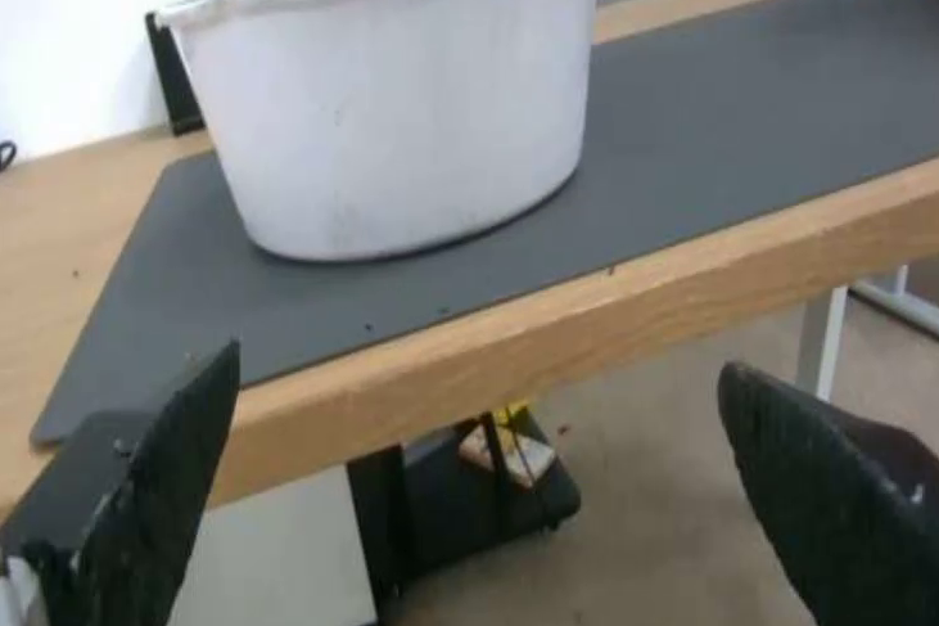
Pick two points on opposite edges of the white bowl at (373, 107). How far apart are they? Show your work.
Real size ≈ 17.8 cm
Edges: (217, 145), (589, 55)
Size in pixels = √((589 - 217)² + (145 - 55)²) = 383 px
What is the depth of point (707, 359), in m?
1.634
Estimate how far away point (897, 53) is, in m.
0.384
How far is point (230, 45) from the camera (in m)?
0.251
